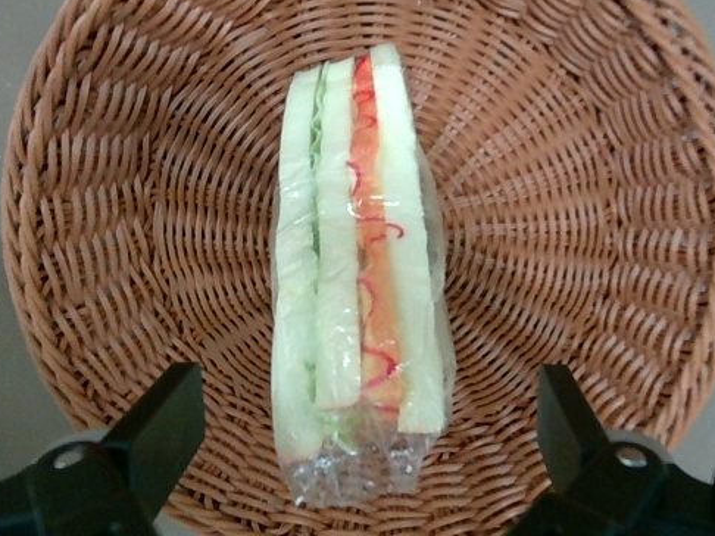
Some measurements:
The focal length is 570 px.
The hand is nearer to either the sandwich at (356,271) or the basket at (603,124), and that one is the sandwich.
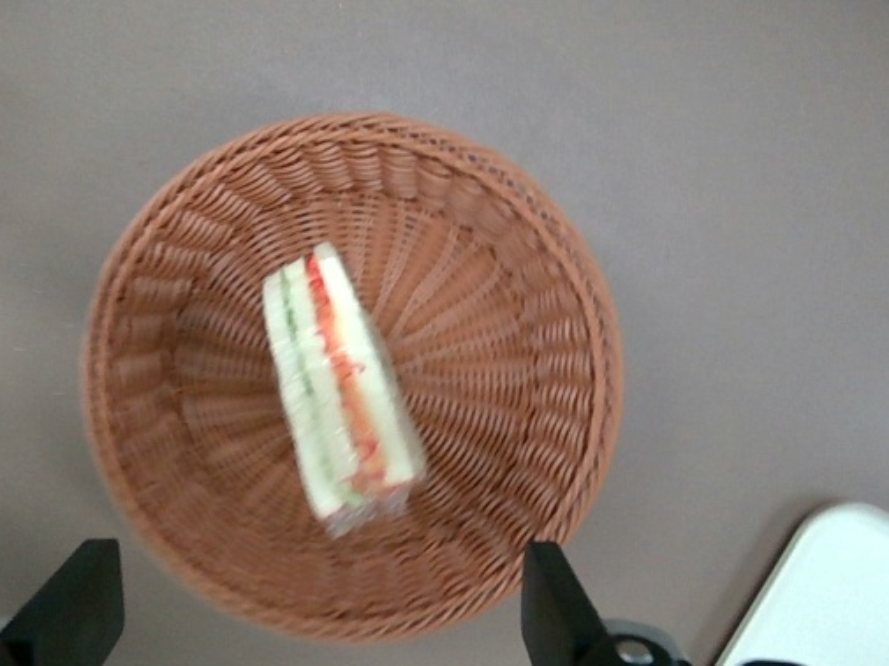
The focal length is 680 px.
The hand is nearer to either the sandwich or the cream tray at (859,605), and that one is the sandwich.
